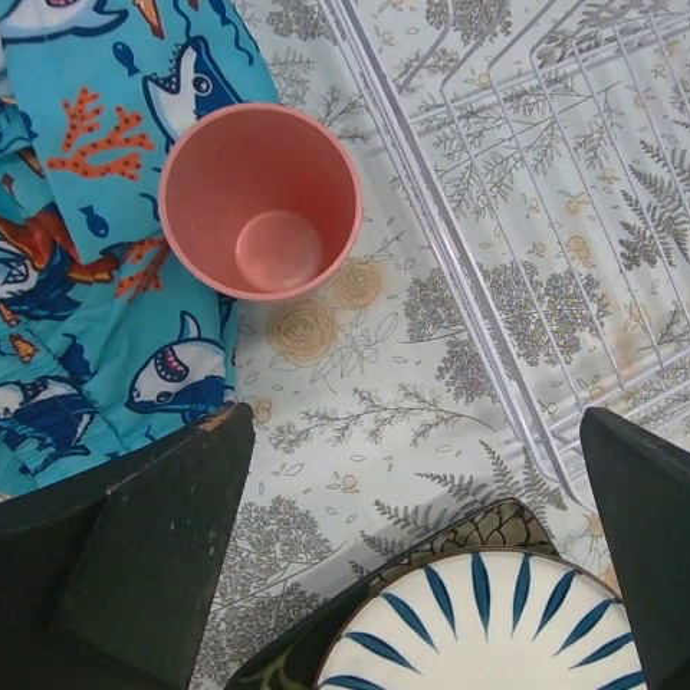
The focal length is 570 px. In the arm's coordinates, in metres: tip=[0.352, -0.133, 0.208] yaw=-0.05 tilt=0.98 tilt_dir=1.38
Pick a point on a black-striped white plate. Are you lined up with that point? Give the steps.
Black-striped white plate: pixel (505, 618)
Where the gripper would land, going straight down: (355, 409)
Error right in the image: about 0.083 m
Error up in the image: about -0.117 m
Image right, in the arm's axes = (cos(yaw), sin(yaw)) = (cos(-0.05), sin(-0.05)) = (0.999, -0.050)
Image up, in the arm's axes = (-sin(yaw), cos(yaw)) = (0.050, 0.999)
Move = error right * image right + error up * image up = 0.083 * (0.999, -0.050) + (-0.117) * (0.050, 0.999) = (0.077, -0.121) m
Goal = tip + move = (0.352, -0.133) + (0.077, -0.121) = (0.429, -0.254) m
Length of the move = sqrt(0.077^2 + (-0.121)^2) = 0.143 m
Lined up (within 0.02 m)? 0.143 >= 0.02, so no
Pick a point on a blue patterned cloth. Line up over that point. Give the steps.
Blue patterned cloth: pixel (102, 344)
Where the gripper would land, going straight down: (355, 409)
Error right in the image: about -0.125 m
Error up in the image: about 0.031 m
Image right, in the arm's axes = (cos(yaw), sin(yaw)) = (cos(-0.05), sin(-0.05)) = (0.999, -0.050)
Image up, in the arm's axes = (-sin(yaw), cos(yaw)) = (0.050, 0.999)
Move = error right * image right + error up * image up = -0.125 * (0.999, -0.050) + 0.031 * (0.050, 0.999) = (-0.123, 0.037) m
Goal = tip + move = (0.352, -0.133) + (-0.123, 0.037) = (0.229, -0.096) m
Length of the move = sqrt((-0.123)^2 + 0.037^2) = 0.128 m
Lined up before moving (within 0.02 m)? 0.128 >= 0.02, so no
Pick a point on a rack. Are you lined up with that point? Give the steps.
Rack: pixel (578, 180)
Where the gripper would land, going straight down: (355, 409)
Error right in the image: about 0.140 m
Error up in the image: about 0.145 m
Image right, in the arm's axes = (cos(yaw), sin(yaw)) = (cos(-0.05), sin(-0.05)) = (0.999, -0.050)
Image up, in the arm's axes = (-sin(yaw), cos(yaw)) = (0.050, 0.999)
Move = error right * image right + error up * image up = 0.140 * (0.999, -0.050) + 0.145 * (0.050, 0.999) = (0.147, 0.138) m
Goal = tip + move = (0.352, -0.133) + (0.147, 0.138) = (0.499, 0.005) m
Length of the move = sqrt(0.147^2 + 0.138^2) = 0.202 m
Lined up (within 0.02 m)? 0.202 >= 0.02, so no
